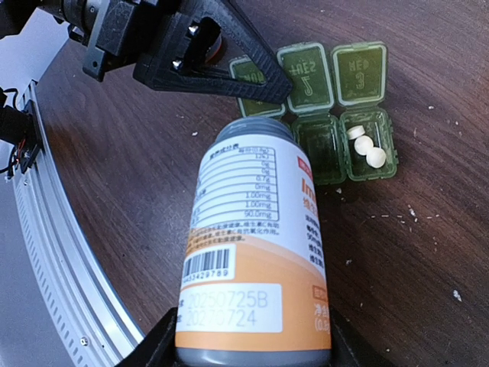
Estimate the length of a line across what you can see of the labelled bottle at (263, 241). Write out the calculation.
Real size ≈ 4.5 cm
Edges: (189, 241), (321, 241)
Apparent size = 321 − 189 = 132 px
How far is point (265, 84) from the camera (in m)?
0.134
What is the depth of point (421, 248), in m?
0.128
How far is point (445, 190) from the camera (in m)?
0.130
